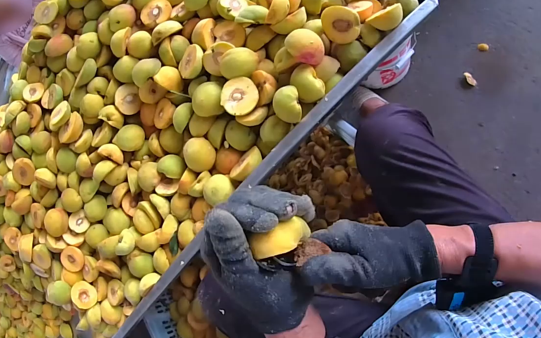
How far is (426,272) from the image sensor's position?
0.775 feet

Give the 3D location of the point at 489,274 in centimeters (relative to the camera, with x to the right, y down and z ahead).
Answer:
(21.1, 9.6, 21.9)

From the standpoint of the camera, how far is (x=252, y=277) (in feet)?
0.770

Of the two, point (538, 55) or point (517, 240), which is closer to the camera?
point (517, 240)

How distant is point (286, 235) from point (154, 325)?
0.718 meters

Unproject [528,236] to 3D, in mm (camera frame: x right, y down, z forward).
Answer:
(247, 56, 203)

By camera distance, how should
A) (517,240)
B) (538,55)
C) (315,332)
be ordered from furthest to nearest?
(538,55)
(315,332)
(517,240)

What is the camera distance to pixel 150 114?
57.2 centimetres

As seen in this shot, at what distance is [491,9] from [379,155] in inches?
33.90

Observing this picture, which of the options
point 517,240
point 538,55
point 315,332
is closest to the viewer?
point 517,240

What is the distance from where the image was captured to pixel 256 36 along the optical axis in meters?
0.489

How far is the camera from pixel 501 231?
8.77 inches

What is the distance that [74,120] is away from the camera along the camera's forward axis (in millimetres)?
529

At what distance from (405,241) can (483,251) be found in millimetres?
80

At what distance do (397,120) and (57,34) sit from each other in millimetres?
748

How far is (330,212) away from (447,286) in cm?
43.7

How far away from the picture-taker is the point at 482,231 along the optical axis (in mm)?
236

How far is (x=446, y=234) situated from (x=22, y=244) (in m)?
0.807

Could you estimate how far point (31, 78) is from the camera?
556 millimetres

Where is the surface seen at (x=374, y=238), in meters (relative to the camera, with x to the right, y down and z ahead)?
(0.094, 0.061, 0.255)

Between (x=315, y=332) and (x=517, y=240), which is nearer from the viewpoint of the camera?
(x=517, y=240)

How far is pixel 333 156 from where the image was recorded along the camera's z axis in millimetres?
743
